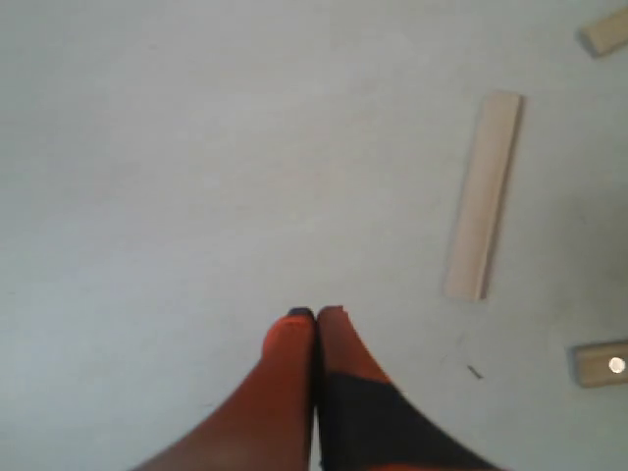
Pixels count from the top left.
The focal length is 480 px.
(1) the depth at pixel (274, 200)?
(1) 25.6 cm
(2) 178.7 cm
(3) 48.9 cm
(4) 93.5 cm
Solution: 1
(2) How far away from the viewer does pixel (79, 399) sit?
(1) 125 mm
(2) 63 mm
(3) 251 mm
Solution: 3
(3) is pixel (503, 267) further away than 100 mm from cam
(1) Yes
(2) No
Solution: 1
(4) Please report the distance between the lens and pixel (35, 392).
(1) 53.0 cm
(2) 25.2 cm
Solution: 2
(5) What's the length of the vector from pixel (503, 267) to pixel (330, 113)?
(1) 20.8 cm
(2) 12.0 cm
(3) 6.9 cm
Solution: 2
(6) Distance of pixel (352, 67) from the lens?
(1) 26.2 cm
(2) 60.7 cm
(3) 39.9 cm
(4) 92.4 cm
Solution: 1
